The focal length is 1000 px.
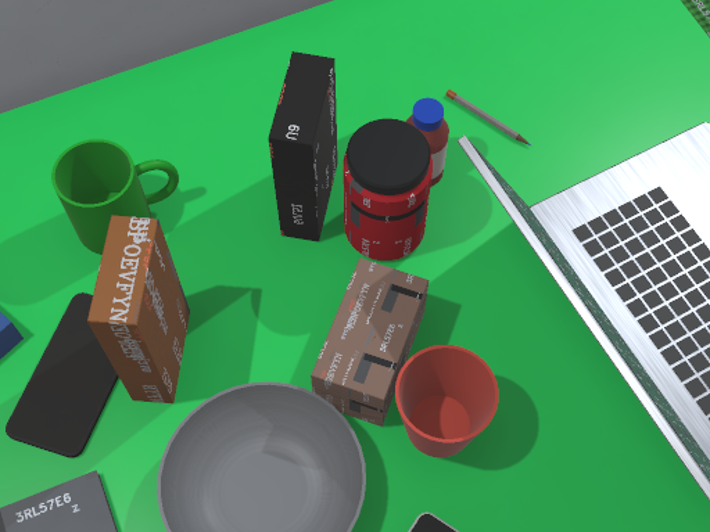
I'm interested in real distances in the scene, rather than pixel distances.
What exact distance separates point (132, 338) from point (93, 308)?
0.04 metres

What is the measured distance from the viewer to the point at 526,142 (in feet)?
3.49

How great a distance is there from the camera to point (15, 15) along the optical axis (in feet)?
3.23

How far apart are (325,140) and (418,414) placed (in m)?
0.27

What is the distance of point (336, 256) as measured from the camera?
3.295ft

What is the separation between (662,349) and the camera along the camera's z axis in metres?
0.94

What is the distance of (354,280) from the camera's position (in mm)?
911

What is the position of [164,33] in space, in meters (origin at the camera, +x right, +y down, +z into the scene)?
(-0.202, -0.247, 1.088)

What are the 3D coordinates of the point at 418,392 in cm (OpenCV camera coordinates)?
(5.8, 11.6, 91.3)

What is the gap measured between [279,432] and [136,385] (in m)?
0.13

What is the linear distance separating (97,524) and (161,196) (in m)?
0.32

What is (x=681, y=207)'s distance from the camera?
1018 mm

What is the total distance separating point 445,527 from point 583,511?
0.413 feet

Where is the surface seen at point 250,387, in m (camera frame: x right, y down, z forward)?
(-0.093, 0.108, 0.896)

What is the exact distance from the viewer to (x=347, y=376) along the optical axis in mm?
868

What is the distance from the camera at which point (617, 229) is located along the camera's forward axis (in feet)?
3.30

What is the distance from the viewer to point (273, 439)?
0.91 meters

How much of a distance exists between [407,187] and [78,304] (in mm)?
336
